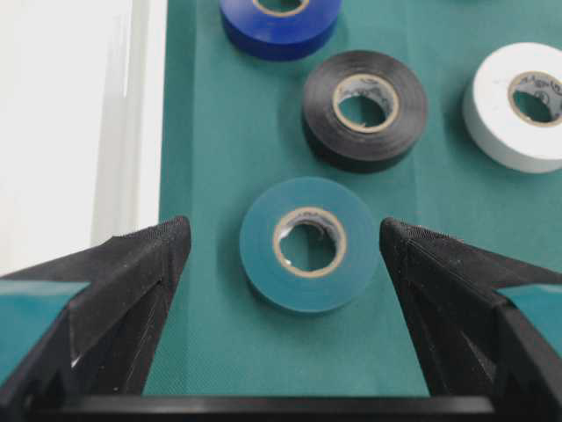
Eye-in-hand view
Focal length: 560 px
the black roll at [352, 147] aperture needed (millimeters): 69
